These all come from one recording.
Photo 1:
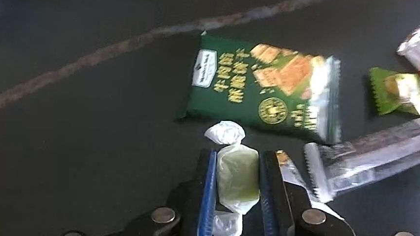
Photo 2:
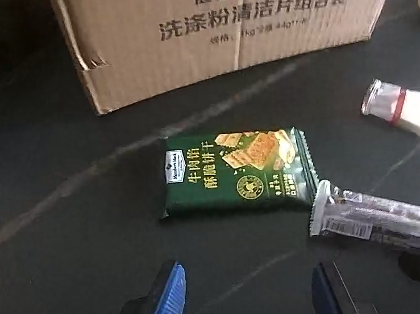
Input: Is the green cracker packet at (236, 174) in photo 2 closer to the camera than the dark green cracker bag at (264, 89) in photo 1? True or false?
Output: False
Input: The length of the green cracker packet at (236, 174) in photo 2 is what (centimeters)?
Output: 8.6 cm
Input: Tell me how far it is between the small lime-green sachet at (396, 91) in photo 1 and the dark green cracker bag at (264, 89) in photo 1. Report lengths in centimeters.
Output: 8.2 cm
